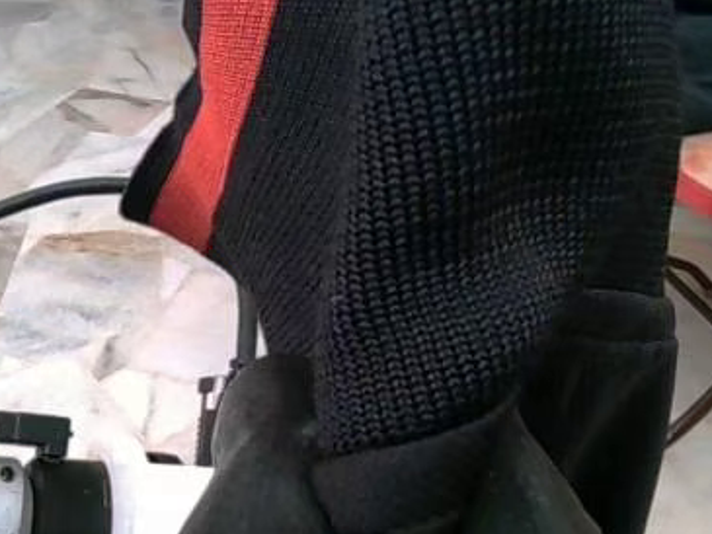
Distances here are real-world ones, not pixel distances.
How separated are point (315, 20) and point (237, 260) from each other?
1.44 inches

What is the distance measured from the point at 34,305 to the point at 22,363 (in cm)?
17.2

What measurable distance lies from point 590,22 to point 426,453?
0.126ft

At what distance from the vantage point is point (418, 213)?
0.07m

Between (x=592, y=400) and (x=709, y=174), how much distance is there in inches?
16.58

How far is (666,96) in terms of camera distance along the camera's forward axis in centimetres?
7.5

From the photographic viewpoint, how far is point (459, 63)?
65 mm

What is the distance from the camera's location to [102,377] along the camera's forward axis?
4.259 feet

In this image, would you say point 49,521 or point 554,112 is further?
point 49,521

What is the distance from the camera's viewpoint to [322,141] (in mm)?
95

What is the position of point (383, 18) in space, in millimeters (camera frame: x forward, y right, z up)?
(65, 2, 20)

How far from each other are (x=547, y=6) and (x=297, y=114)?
3.9 cm

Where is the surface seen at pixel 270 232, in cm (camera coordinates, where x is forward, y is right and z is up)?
(10.7, -1.2, 0.4)

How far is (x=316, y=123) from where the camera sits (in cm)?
9.5

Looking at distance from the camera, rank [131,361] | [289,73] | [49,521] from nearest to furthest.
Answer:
[289,73], [49,521], [131,361]

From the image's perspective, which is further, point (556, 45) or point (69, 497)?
point (69, 497)

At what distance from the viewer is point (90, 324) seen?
1414 millimetres

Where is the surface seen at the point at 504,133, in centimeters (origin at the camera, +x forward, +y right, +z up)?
(6.8, 1.2, 1.1)

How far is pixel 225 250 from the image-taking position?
0.378ft

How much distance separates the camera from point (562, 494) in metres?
0.07

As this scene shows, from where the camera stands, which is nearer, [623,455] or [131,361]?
[623,455]

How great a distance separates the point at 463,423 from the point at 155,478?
228 mm

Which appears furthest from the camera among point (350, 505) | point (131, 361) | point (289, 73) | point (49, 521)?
point (131, 361)
